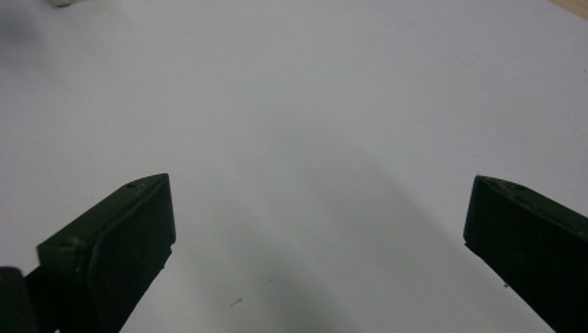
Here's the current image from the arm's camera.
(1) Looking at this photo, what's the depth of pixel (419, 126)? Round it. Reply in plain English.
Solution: 0.21 m, roughly.
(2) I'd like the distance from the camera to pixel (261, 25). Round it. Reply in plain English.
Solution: The camera is 0.25 m from pixel (261, 25).
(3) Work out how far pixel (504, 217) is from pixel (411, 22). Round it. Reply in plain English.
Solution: approx 0.24 m
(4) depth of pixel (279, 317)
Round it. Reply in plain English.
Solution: Its depth is about 0.15 m.
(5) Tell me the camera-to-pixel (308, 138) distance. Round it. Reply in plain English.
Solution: Approximately 0.20 m.
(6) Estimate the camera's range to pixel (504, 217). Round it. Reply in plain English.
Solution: I'd say 0.08 m.
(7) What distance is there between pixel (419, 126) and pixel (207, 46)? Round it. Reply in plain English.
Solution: Around 0.17 m.
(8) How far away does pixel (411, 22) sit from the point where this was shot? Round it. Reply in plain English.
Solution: Roughly 0.26 m from the viewpoint.
